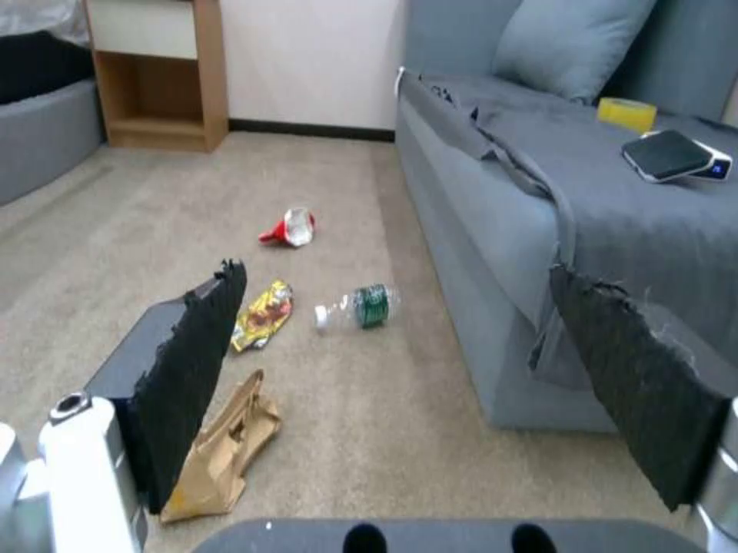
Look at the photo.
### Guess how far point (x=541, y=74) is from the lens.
It's 1.23 metres away.

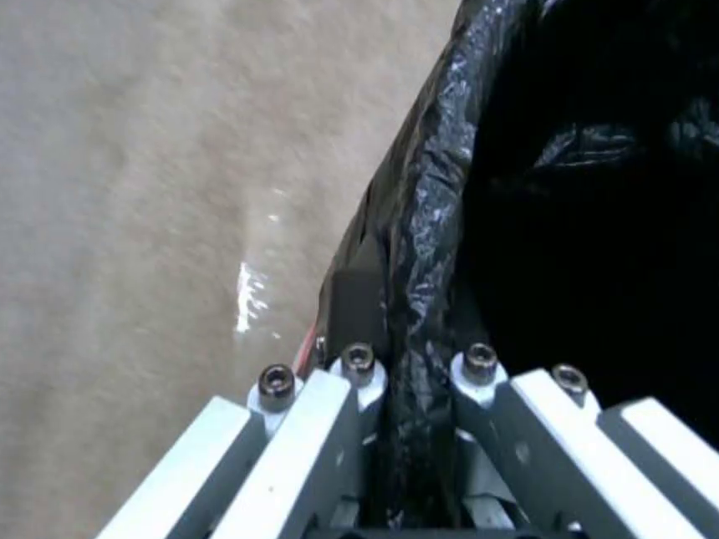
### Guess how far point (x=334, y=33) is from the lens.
It's 0.66 metres away.

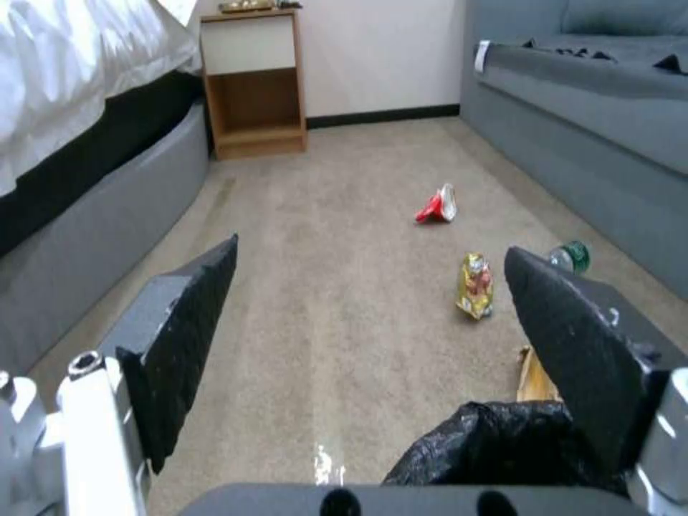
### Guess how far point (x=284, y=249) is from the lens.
It's 0.96 metres away.

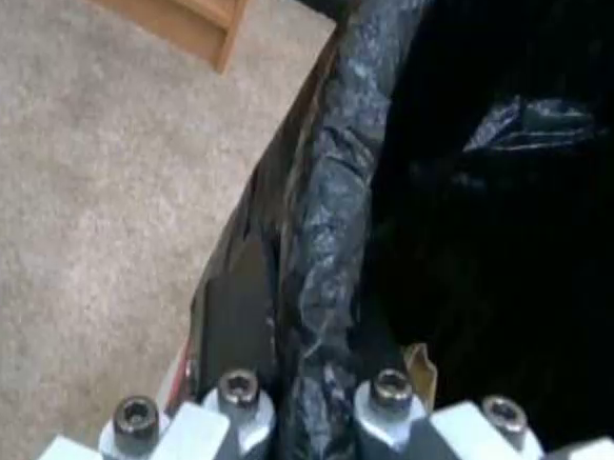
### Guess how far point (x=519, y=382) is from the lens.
It's 0.25 metres away.

